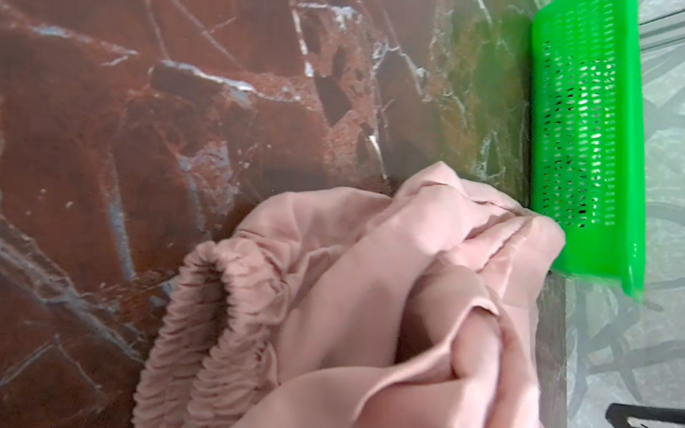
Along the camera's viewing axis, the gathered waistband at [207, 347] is 5.4 in out.
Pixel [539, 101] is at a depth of 22.0 in.
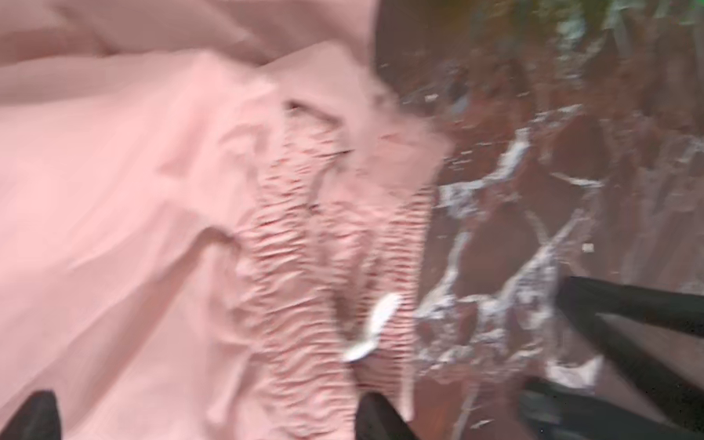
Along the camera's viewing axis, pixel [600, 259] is 19.2 in out.
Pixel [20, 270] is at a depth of 6.8 in.
